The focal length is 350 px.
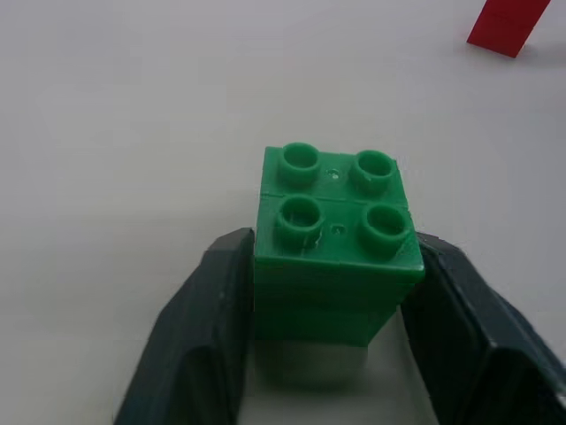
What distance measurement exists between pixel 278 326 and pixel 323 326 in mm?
11

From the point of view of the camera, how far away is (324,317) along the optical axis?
0.272 ft

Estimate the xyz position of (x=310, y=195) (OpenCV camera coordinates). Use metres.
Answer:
(0.006, -0.004, 0.082)

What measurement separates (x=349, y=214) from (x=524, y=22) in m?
0.200

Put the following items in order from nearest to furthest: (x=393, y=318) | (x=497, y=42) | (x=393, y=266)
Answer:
(x=393, y=266) < (x=393, y=318) < (x=497, y=42)

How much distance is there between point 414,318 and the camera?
0.083 m

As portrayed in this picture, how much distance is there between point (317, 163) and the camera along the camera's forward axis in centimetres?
8.3

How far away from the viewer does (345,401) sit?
0.082 m

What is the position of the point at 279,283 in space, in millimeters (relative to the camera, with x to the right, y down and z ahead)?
(-1, 15, 75)

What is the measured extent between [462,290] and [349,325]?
0.028 meters

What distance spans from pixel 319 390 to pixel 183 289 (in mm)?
42

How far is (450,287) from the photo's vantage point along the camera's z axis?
0.230 ft

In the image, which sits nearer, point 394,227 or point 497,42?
point 394,227

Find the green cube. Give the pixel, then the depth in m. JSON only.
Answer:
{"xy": [335, 233], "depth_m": 0.074}

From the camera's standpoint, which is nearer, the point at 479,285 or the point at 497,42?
the point at 479,285

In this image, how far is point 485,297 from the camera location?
0.066m

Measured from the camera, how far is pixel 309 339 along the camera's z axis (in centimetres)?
9.0

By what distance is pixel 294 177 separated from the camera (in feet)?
0.268
